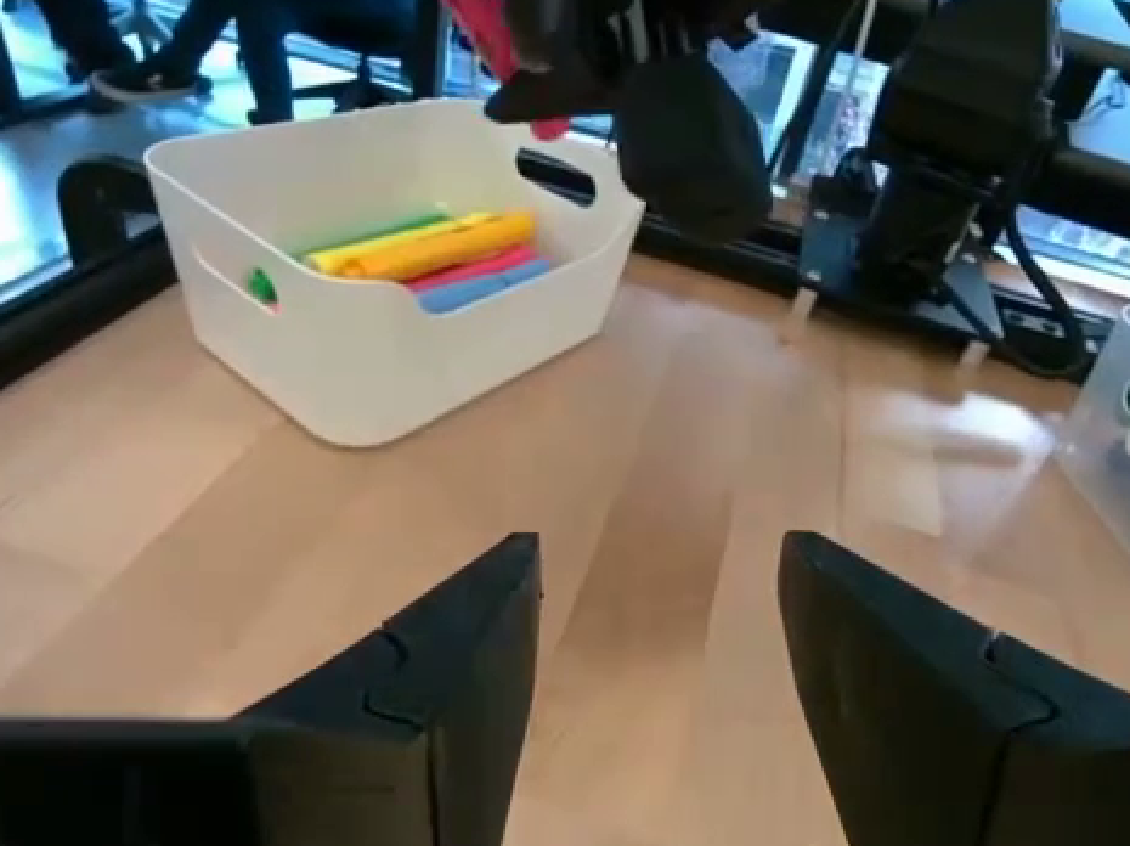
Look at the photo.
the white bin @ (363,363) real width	20cm
